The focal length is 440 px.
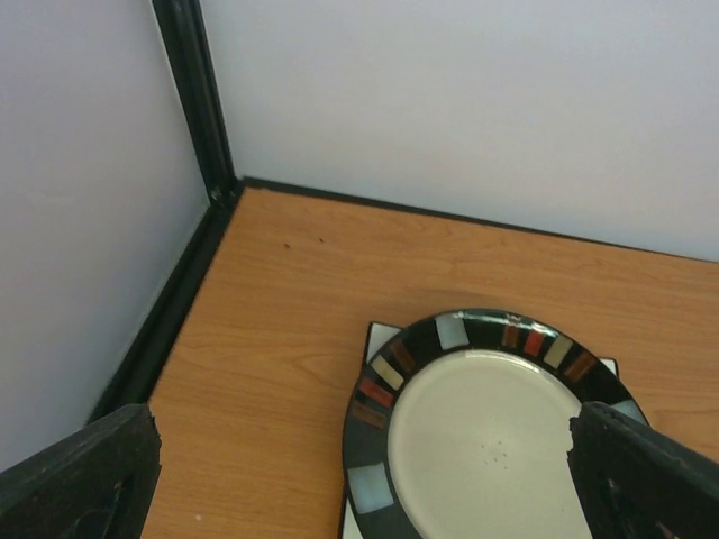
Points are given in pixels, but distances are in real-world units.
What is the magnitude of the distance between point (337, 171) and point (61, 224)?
28.5 centimetres

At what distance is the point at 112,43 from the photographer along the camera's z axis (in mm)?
330

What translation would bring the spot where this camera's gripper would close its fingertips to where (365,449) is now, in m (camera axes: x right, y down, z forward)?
(0.005, 0.087, 0.204)

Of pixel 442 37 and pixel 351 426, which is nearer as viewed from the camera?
pixel 351 426

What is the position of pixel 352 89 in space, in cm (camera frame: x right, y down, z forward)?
(-0.3, -17.5, 42.3)

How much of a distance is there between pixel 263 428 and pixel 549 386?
0.747 feet

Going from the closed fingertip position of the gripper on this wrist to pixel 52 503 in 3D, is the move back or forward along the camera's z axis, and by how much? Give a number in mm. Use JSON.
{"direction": "back", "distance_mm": 31}

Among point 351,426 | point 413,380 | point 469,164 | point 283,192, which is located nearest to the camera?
point 351,426

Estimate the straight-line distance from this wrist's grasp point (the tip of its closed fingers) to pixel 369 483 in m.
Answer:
0.219

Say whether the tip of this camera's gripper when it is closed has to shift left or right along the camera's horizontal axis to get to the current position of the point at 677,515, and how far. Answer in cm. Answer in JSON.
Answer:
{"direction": "right", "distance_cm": 4.5}

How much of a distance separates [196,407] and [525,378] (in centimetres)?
26.4

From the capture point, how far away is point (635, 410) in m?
0.320

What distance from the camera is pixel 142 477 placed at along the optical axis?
8.8cm

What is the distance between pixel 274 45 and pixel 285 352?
0.281 metres

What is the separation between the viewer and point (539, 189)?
47.2 centimetres

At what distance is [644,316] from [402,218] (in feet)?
0.865

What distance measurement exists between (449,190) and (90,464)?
468 millimetres

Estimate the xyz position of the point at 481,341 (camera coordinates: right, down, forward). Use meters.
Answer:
(0.102, 0.058, 0.357)

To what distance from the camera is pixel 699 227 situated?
18.47 inches

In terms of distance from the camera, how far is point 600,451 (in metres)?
0.082

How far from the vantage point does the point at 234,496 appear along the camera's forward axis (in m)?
0.315

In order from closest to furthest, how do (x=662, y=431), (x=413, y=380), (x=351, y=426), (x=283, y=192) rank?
(x=351, y=426), (x=413, y=380), (x=662, y=431), (x=283, y=192)

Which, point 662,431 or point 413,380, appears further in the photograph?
point 662,431

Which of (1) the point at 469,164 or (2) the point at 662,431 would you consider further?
(1) the point at 469,164

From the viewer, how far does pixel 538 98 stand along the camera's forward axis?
0.394 meters

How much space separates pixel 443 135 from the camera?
444 mm

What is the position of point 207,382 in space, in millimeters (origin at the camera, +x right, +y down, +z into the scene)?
(-124, 93, 366)
